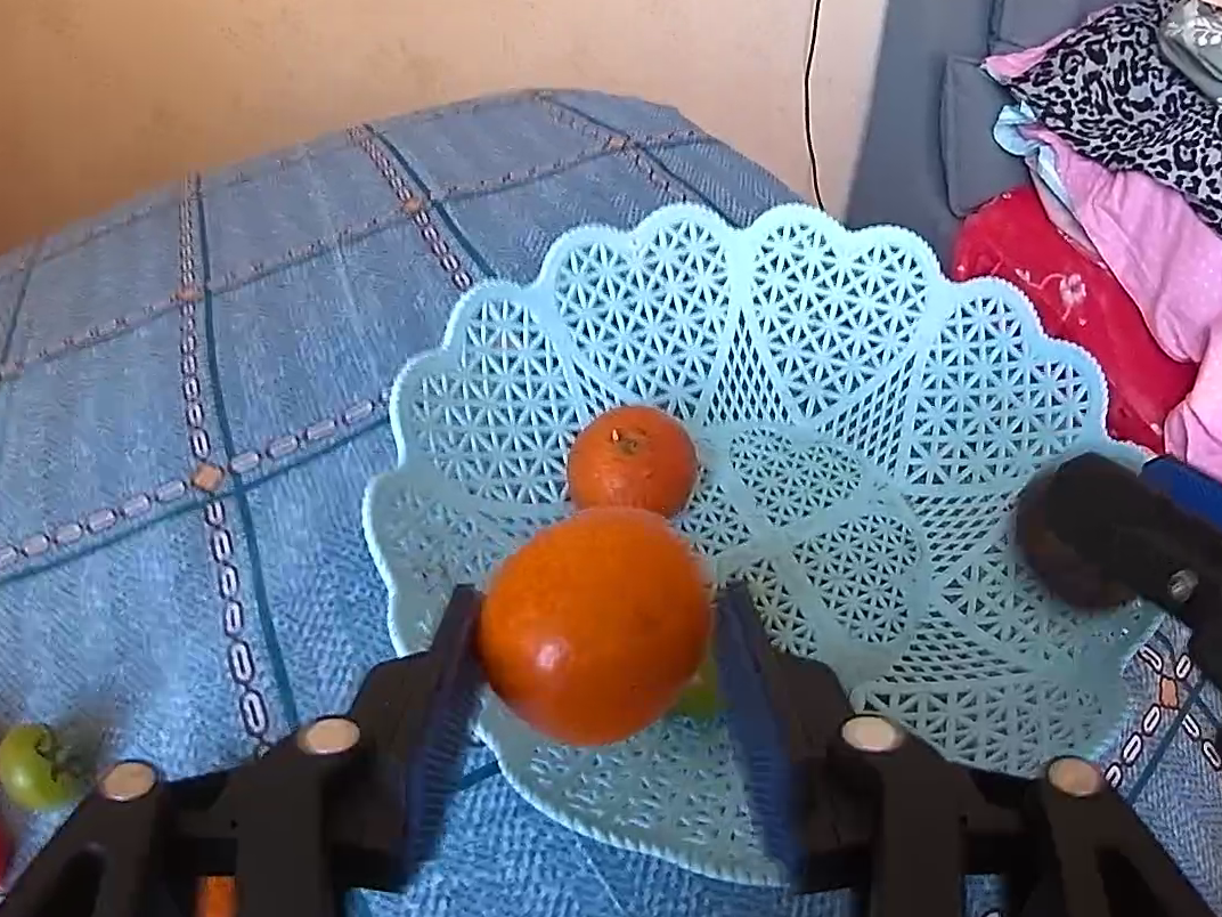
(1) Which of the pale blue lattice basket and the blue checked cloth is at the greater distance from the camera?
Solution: The blue checked cloth sits farther back.
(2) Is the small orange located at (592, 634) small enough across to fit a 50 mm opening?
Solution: yes
